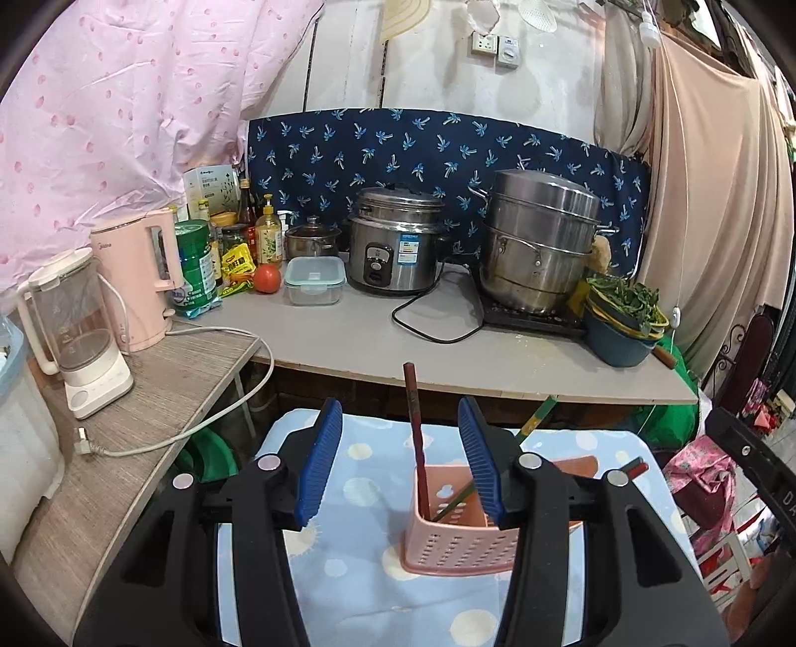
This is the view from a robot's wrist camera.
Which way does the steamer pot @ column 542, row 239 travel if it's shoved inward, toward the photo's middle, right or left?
Left.
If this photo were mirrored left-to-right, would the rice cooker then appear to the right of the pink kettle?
No.
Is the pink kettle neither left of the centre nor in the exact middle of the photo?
No.
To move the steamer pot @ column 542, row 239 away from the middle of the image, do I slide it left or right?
Right.
